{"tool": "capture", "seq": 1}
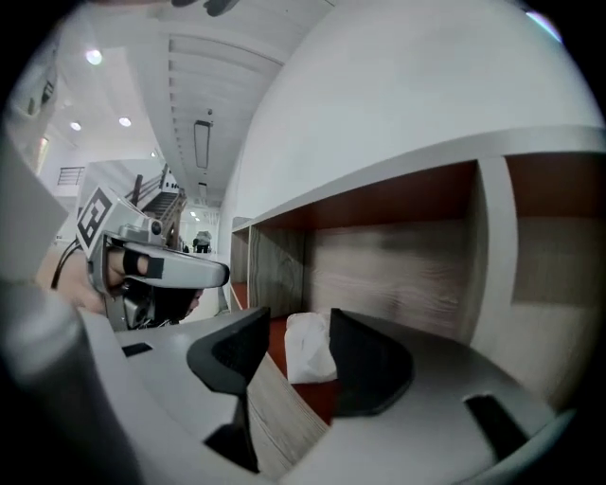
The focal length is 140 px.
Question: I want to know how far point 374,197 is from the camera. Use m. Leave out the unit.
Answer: 0.095

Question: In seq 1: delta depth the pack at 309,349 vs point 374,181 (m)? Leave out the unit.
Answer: 0.074

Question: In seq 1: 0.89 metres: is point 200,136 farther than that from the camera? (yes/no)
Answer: Yes

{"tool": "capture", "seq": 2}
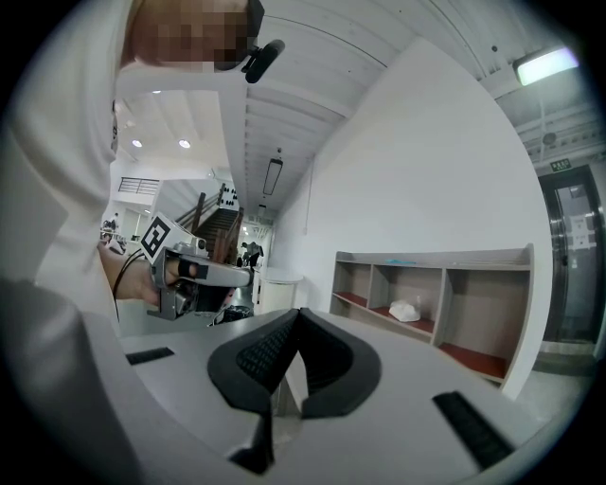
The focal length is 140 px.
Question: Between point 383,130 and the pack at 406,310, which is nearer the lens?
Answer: pack at 406,310

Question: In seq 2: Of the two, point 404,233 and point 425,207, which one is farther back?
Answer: point 404,233

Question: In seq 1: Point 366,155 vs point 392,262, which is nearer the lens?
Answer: point 392,262

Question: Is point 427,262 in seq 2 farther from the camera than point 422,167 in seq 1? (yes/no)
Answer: Yes

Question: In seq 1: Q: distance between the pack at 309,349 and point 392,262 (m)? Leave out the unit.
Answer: 0.157

